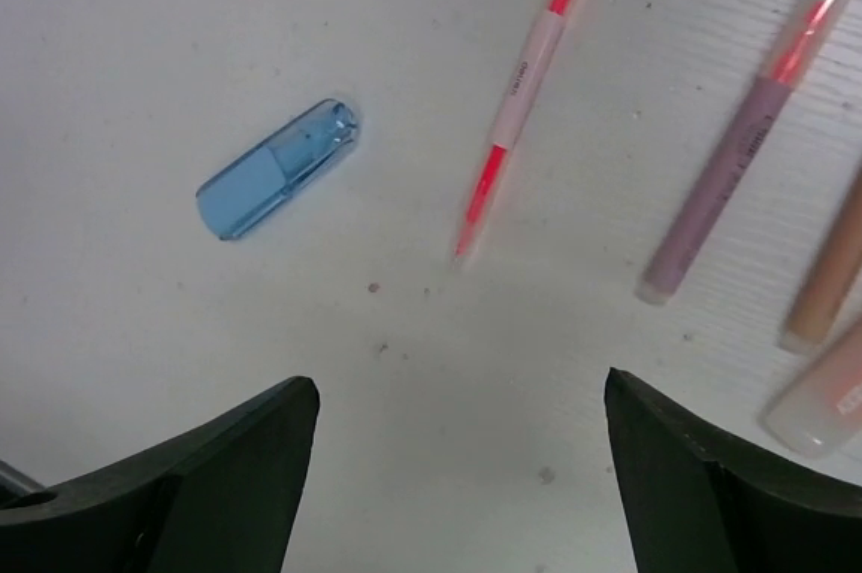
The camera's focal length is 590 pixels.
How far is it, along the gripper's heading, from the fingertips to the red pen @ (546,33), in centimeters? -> 12.5
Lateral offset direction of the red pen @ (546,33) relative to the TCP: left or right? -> right
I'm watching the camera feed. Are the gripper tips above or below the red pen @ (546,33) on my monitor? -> below
